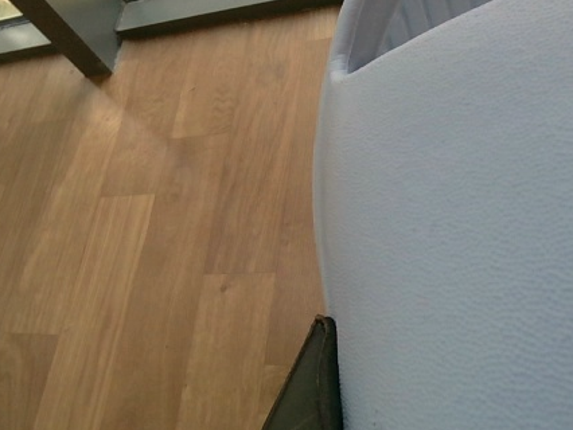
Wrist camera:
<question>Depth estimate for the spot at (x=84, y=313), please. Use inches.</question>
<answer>30.7 in</answer>
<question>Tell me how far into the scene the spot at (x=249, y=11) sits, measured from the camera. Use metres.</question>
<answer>0.934 m</answer>
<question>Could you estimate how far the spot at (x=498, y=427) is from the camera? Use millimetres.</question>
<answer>59 mm</answer>
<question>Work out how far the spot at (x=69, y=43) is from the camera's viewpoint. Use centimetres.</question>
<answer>95.8 cm</answer>
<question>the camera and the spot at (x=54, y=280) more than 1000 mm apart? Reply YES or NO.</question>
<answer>NO</answer>
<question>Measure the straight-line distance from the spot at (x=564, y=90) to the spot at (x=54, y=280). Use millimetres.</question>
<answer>867 mm</answer>
